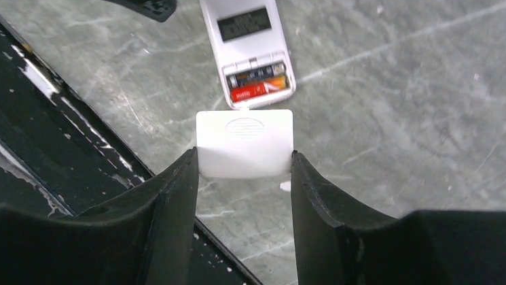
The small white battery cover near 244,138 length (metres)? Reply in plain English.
The longest visible dimension of the small white battery cover near 244,138 is 0.049 metres.

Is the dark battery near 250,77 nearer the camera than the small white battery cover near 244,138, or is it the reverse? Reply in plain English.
Of the dark battery near 250,77 and the small white battery cover near 244,138, the camera is closer to the small white battery cover.

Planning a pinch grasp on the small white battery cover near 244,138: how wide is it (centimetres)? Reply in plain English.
From the image, the width of the small white battery cover near 244,138 is estimated at 3.5 centimetres.

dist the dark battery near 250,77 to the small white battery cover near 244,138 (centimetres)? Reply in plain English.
The segment joining the dark battery near 250,77 and the small white battery cover near 244,138 has a length of 8.2 centimetres.

